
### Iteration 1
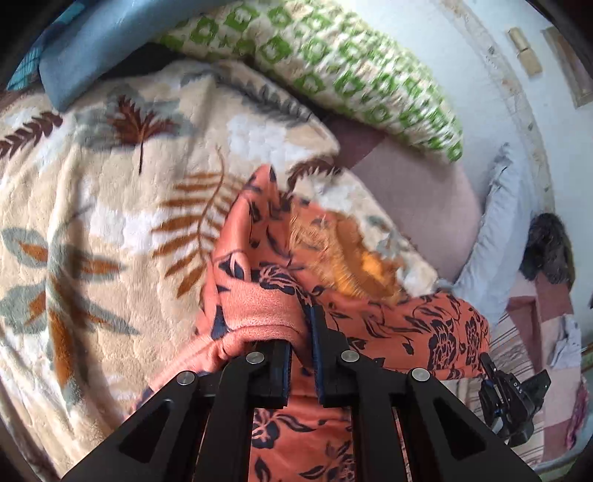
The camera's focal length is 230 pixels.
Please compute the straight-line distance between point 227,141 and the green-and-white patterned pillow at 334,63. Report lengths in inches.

~7.6 inches


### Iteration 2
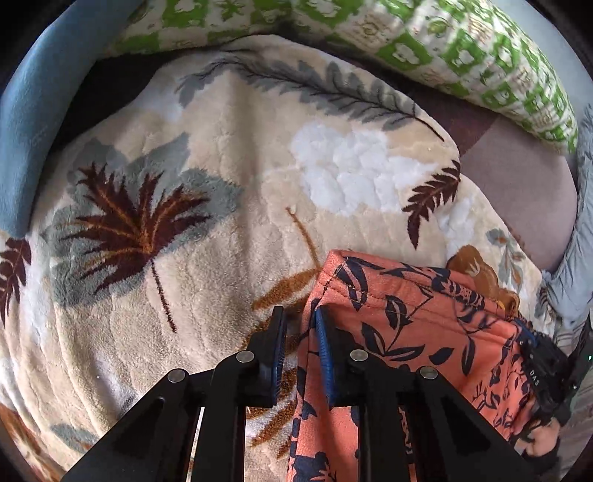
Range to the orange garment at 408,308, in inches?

~5.5 inches

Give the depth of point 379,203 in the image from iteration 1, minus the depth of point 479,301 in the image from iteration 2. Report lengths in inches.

11.2 inches

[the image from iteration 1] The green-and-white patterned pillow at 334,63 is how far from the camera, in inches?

~9.8 inches

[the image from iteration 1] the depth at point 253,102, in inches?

~12.5 inches

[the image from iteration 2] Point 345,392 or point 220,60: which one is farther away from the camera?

Point 220,60

